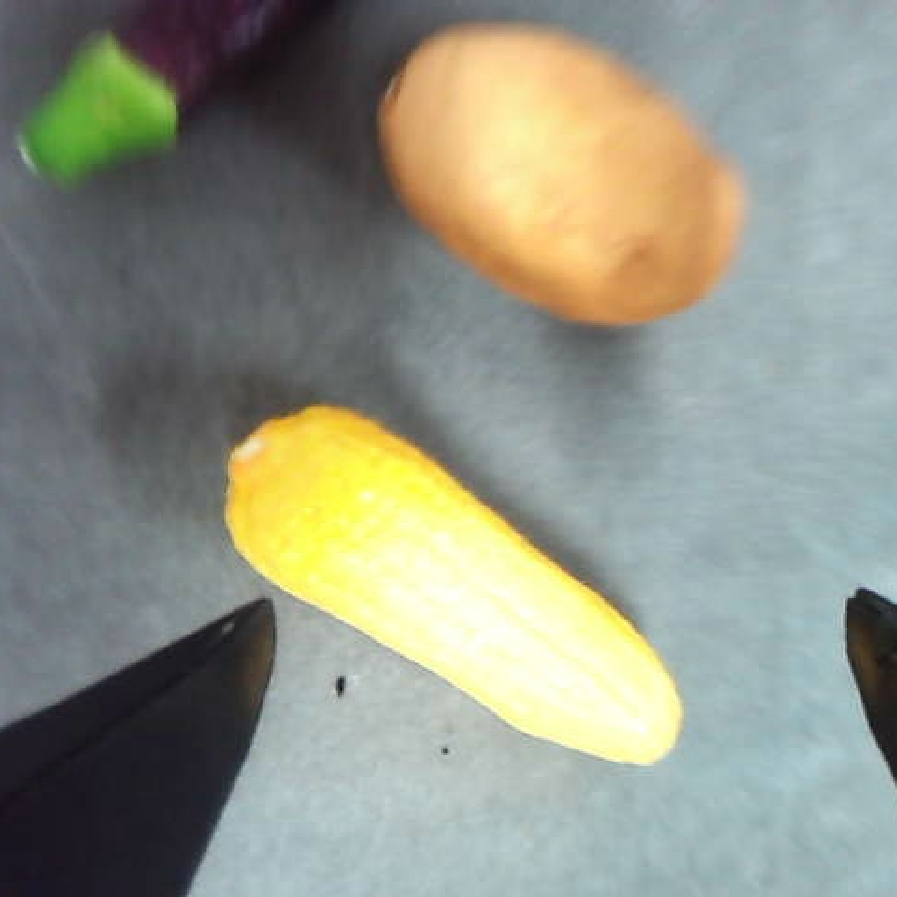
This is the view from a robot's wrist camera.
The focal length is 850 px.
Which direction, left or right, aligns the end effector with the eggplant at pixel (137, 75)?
Left for the eggplant at pixel (137, 75).
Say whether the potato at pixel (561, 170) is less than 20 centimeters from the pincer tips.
Yep
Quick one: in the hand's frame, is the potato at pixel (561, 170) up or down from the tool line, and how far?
The up/down move of the end effector in its own frame that lines it up with the potato at pixel (561, 170) is 6.4 centimeters up.
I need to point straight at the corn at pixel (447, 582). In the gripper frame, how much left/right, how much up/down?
The sideways and vertical offset from the gripper's axis to the corn at pixel (447, 582) is 2.5 centimeters to the left and 2.0 centimeters down.
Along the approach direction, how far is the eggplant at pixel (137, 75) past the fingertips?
The eggplant at pixel (137, 75) is 7.9 centimeters ahead.
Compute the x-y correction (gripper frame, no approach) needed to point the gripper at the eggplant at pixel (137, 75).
Move the gripper 8.9 centimeters to the left and 8.3 centimeters up.
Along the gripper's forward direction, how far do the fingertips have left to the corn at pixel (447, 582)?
Still 4.9 centimeters.
